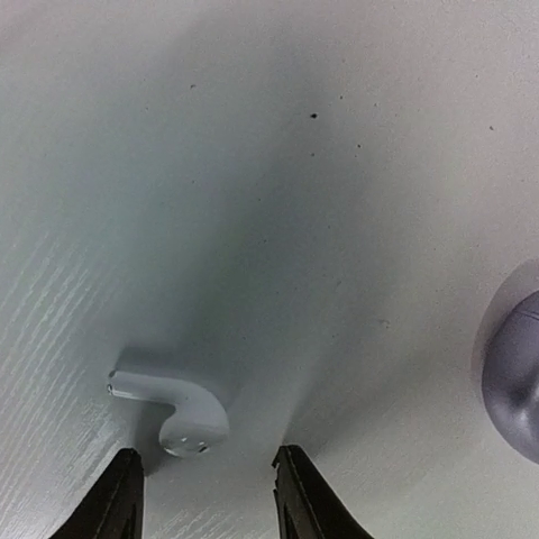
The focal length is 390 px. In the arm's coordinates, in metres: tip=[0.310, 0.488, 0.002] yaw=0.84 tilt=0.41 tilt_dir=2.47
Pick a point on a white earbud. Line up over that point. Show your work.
White earbud: pixel (199, 427)
Where the gripper would land: (210, 463)
Gap right in the picture ≈ -0.002 m
Gap up in the picture ≈ 0.011 m
Picture right, in the arm's axes = (cos(yaw), sin(yaw)) = (cos(0.84), sin(0.84)) = (0.667, 0.745)
Picture up, in the arm's axes = (-sin(yaw), cos(yaw)) = (-0.745, 0.667)
Move = gap right × picture right + gap up × picture up = -0.002 × (0.667, 0.745) + 0.011 × (-0.745, 0.667) = (-0.010, 0.006) m
New position = tip + move = (0.310, 0.488) + (-0.010, 0.006) = (0.300, 0.494) m
Length of the move = √((-0.010)² + 0.006²) = 0.012 m
Lined up already (within 0.02 m)? 0.012 < 0.02, so yes
